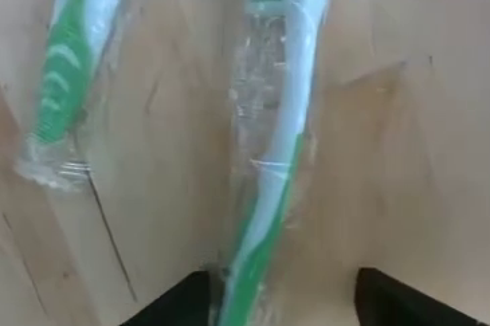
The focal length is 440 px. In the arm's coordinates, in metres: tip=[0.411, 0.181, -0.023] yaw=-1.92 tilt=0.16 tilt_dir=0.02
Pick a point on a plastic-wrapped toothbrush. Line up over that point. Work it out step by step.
Plastic-wrapped toothbrush: pixel (298, 3)
Where the gripper would land: (291, 293)
Offset right in the image ≈ 0.000 m
Offset up in the image ≈ 0.063 m
Image right, in the arm's axes = (cos(yaw), sin(yaw)) = (cos(-1.92), sin(-1.92)) = (-0.342, -0.940)
Image up, in the arm's axes = (-sin(yaw), cos(yaw)) = (0.940, -0.342)
Move = offset right · image right + offset up · image up = 0.000 · (-0.342, -0.940) + 0.063 · (0.940, -0.342) = (0.059, -0.022) m
Goal = tip + move = (0.411, 0.181) + (0.059, -0.022) = (0.470, 0.159) m
Length of the move = √(0.059² + (-0.022)²) = 0.063 m
Lined up before moving (within 0.02 m)? 0.063 ≥ 0.02, so no
